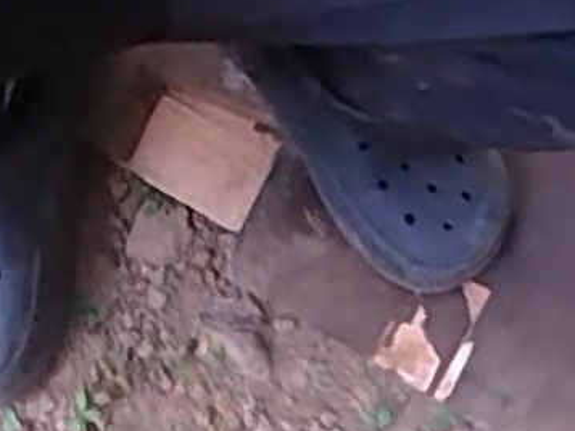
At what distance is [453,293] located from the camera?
68.4 cm

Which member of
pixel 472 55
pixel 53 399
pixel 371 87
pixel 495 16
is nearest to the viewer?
pixel 495 16

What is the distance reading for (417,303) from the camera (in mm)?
682

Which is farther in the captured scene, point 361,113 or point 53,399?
point 53,399

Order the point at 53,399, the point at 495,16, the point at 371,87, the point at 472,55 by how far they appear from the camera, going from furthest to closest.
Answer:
the point at 53,399 → the point at 371,87 → the point at 472,55 → the point at 495,16

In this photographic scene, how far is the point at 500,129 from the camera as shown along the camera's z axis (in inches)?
20.59

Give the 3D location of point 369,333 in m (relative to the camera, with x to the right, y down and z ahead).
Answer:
(0.053, 0.078, 0.676)

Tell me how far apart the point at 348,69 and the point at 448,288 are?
0.599ft

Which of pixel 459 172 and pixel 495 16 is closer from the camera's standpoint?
pixel 495 16

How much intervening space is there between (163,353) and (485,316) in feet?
0.70

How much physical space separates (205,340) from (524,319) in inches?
8.17

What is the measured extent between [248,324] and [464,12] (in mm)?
327

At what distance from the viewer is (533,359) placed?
66.6 cm

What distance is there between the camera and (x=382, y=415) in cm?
64.8

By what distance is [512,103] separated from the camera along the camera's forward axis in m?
0.50

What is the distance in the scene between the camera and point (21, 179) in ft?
1.97

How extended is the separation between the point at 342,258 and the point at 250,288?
0.215 feet

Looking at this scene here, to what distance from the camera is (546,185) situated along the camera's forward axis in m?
0.68

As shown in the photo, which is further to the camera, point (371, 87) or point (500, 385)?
point (500, 385)

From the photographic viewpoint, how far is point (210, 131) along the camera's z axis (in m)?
0.71

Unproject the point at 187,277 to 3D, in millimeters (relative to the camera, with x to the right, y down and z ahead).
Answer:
(-68, 42, 683)

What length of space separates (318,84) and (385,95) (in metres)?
0.04

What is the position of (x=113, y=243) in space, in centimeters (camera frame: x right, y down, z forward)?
(-11.9, 1.9, 68.6)
